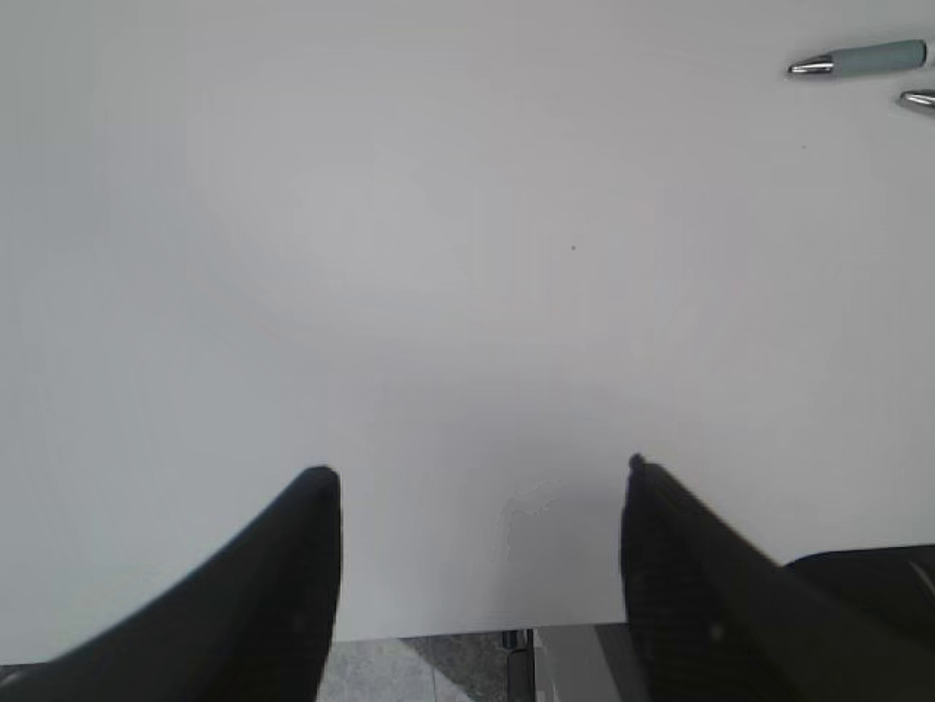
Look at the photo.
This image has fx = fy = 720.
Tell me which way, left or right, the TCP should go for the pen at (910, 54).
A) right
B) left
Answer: A)
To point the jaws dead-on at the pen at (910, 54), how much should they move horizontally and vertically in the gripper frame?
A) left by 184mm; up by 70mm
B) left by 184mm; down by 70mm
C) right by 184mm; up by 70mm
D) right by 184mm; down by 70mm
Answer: C)
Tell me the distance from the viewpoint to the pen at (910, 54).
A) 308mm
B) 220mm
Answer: A)
